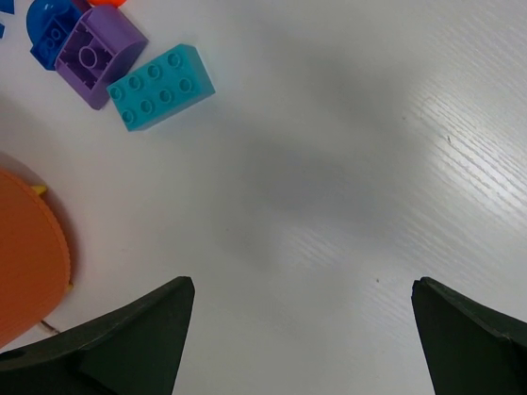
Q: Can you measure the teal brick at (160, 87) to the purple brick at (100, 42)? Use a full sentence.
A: The teal brick at (160, 87) and the purple brick at (100, 42) are 0.049 metres apart.
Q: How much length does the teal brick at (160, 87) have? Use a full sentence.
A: A ruler laid along the teal brick at (160, 87) would read about 0.066 metres.
